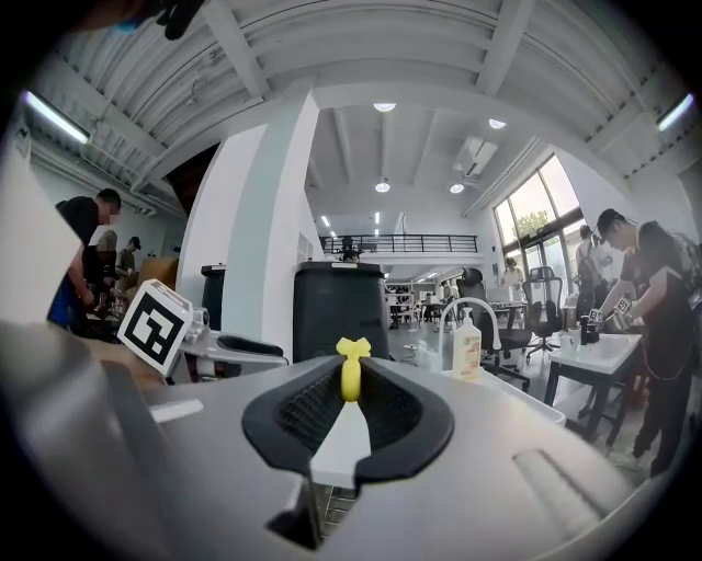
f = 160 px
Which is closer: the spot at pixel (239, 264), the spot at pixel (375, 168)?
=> spot at pixel (239, 264)
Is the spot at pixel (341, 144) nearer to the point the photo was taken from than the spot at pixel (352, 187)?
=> Yes
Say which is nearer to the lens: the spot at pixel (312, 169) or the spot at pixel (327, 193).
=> spot at pixel (312, 169)
